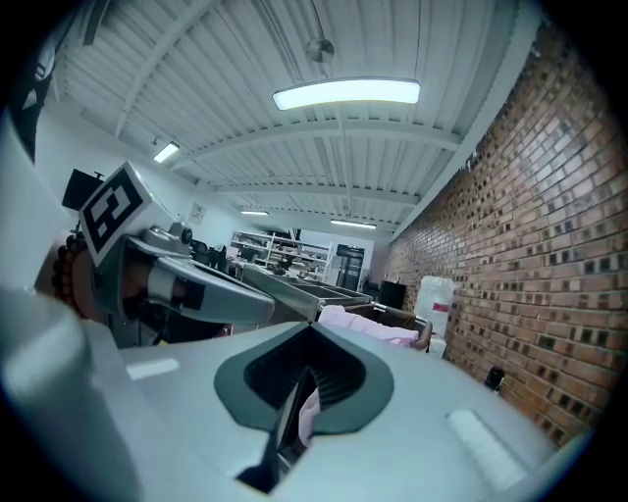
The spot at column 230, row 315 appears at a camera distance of 10 cm.
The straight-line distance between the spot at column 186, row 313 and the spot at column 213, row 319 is 2 cm.
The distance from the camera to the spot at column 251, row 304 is 11 cm.
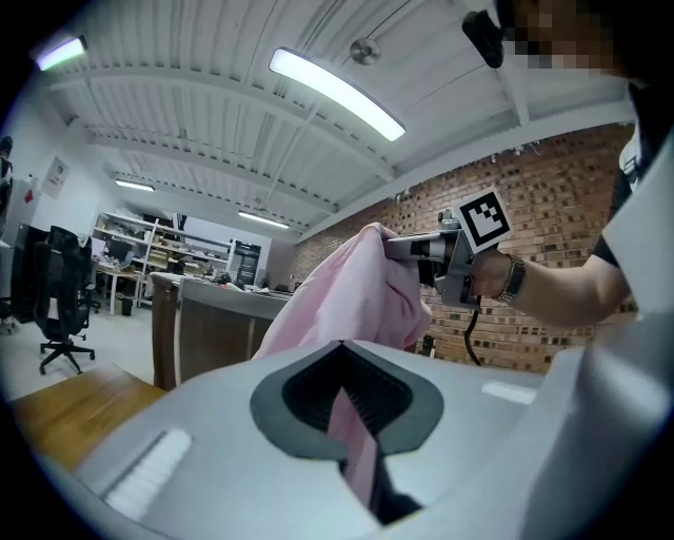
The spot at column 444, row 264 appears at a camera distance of 17 cm.
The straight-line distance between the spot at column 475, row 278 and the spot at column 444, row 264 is 4 cm.
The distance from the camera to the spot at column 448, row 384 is 5 cm.
